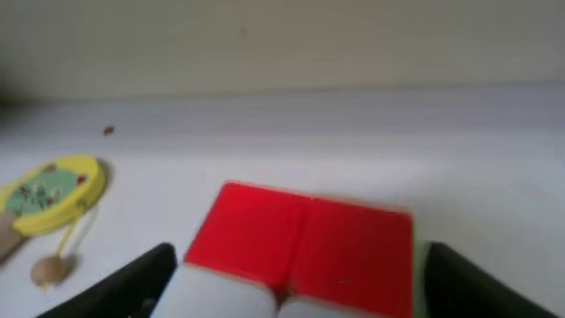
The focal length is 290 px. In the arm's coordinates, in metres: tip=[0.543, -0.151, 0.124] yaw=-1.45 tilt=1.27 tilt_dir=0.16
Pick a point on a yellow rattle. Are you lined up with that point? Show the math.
Yellow rattle: pixel (48, 189)
Spot straight below the gripper: (292, 288)
Error right in the image ≈ -0.137 m
Error up in the image ≈ 0.054 m
Image right, in the arm's axes = (cos(yaw), sin(yaw)) = (cos(-1.45), sin(-1.45)) = (0.121, -0.993)
Image up, in the arm's axes = (-sin(yaw), cos(yaw)) = (0.993, 0.121)
Move = error right × image right + error up × image up = -0.137 × (0.121, -0.993) + 0.054 × (0.993, 0.121) = (0.037, 0.143) m
Target = tip + move = (0.543, -0.151) + (0.037, 0.143) = (0.580, -0.008) m
Distance to move = √(0.037² + 0.143²) = 0.148 m
Lined up (within 0.02 m)? 0.148 ≥ 0.02, so no
